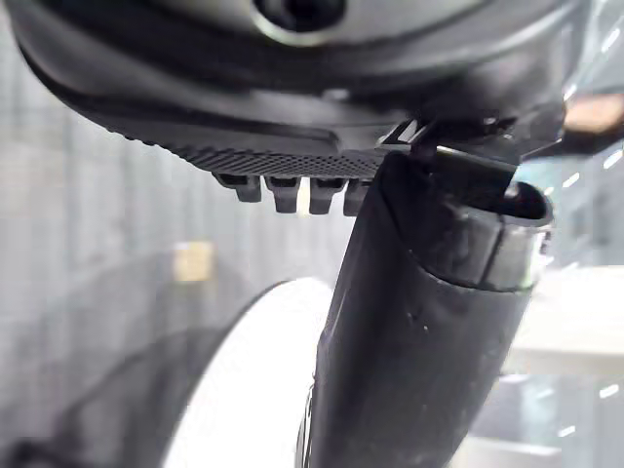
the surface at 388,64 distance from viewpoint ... 4 cm
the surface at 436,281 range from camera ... 5 cm
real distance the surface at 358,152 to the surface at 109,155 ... 84 cm
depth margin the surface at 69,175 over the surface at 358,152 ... 55 cm
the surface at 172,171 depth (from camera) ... 84 cm
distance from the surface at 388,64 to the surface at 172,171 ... 94 cm
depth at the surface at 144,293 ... 77 cm
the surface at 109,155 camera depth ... 69 cm
